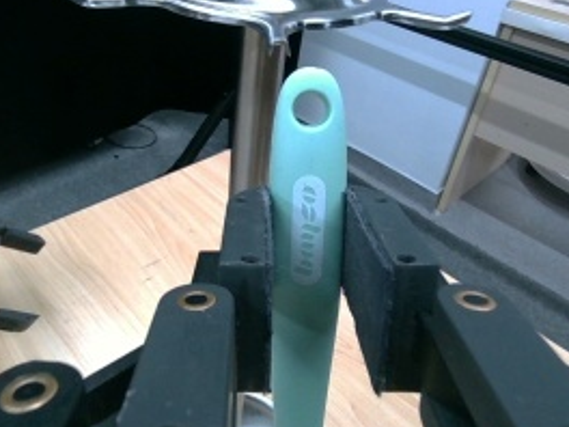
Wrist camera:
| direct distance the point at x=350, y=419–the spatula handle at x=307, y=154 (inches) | 16.5 |
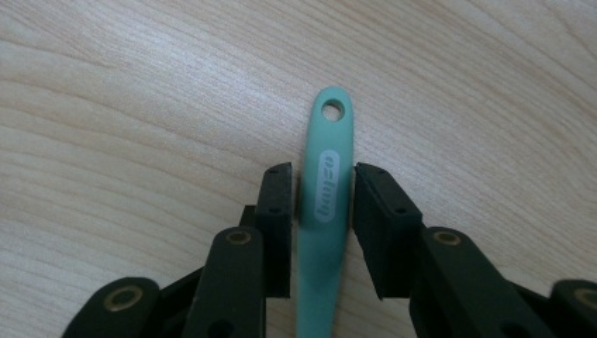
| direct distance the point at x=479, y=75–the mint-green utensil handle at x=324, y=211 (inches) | 3.1 |
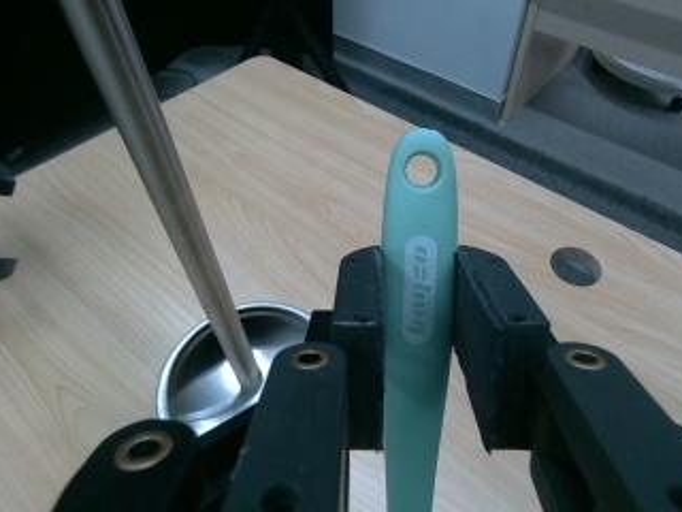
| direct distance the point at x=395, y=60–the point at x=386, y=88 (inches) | 4.1 |
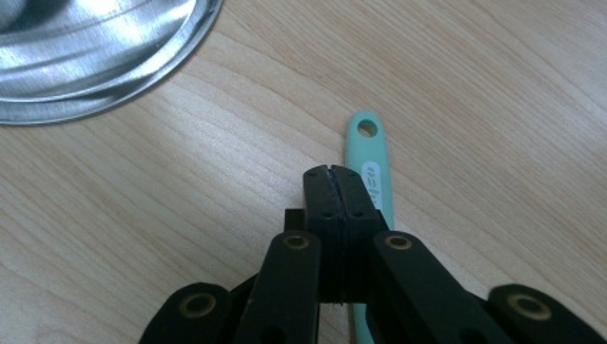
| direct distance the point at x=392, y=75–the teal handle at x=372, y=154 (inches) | 1.9 |
